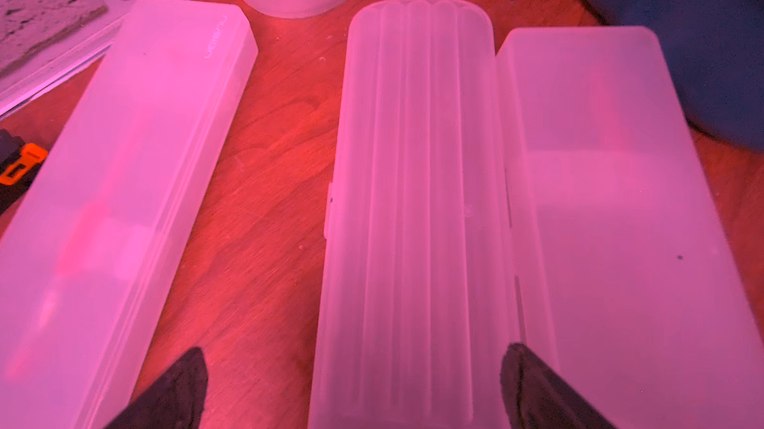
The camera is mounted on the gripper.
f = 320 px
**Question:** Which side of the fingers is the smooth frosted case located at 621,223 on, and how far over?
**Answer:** Right: 4 inches

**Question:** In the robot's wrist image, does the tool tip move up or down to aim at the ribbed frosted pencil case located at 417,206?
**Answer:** Up

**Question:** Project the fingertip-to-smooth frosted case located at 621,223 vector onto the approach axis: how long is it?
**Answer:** Around 2 inches

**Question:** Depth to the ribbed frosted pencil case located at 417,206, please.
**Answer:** Around 6 inches

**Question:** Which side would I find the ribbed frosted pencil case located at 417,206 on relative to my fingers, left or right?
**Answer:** Right

